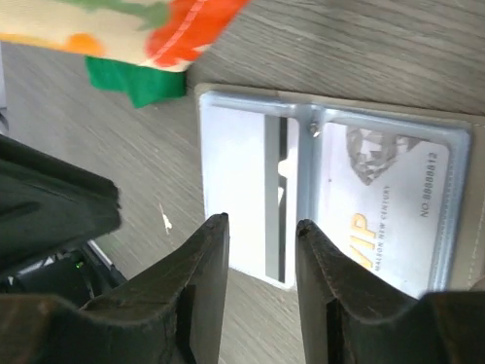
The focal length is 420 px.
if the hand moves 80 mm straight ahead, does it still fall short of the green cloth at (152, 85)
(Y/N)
Y
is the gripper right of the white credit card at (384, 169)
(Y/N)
N
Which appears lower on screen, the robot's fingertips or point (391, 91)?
the robot's fingertips
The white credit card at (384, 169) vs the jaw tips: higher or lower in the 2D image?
higher
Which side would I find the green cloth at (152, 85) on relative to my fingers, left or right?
left
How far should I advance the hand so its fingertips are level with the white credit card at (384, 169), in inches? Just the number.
1.0
